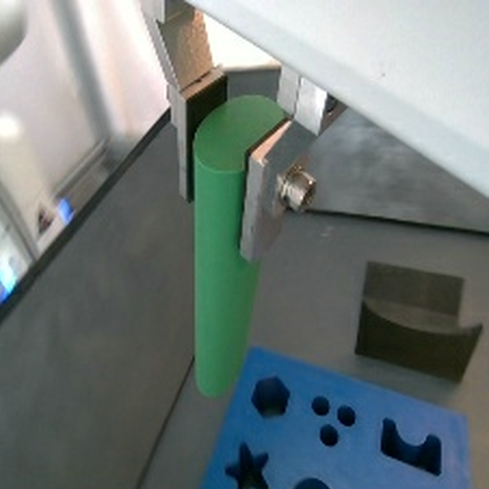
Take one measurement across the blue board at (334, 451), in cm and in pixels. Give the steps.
True size ≈ 24.1 cm
Endpoints: (215, 451), (468, 451)
Apparent size = 468 - 215 = 253 px
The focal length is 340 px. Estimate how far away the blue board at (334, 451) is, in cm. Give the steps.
Distance = focal length × true size / apparent size = 340 × 24.1 / 253 = 32.4 cm
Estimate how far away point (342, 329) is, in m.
0.478
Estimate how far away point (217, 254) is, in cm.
14.2
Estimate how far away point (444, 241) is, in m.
0.537
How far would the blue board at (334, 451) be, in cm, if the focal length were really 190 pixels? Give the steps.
Distance = focal length × true size / apparent size = 190 × 24.1 / 253 = 18.1 cm
